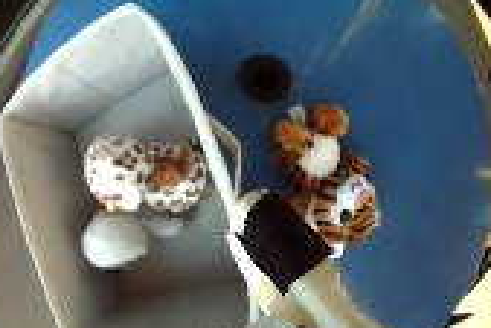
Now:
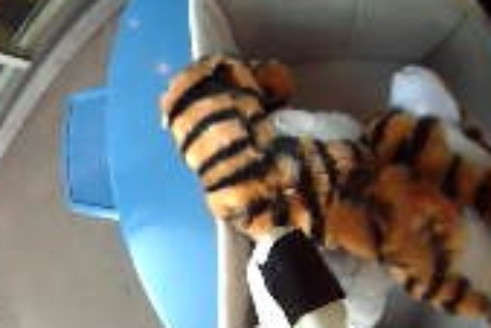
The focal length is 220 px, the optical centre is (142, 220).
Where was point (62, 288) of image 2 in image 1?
out of view
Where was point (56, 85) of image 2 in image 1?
hidden
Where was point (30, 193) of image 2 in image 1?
[4, 252]
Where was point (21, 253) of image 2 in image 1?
[8, 311]
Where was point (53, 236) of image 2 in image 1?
[32, 287]
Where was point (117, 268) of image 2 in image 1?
hidden
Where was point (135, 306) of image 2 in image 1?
out of view
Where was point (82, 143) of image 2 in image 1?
hidden
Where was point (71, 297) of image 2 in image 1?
out of view
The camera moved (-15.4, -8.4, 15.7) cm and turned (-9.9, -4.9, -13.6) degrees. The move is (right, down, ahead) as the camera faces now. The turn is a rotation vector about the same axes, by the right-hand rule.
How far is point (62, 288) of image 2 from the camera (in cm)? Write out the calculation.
Match in image 1: out of view, so can't triangulate
Depth by eye ≈ 182.4 cm
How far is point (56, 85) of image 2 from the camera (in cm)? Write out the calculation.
Match in image 1: hidden, so can't triangulate
Depth by eye ≈ 143.3 cm
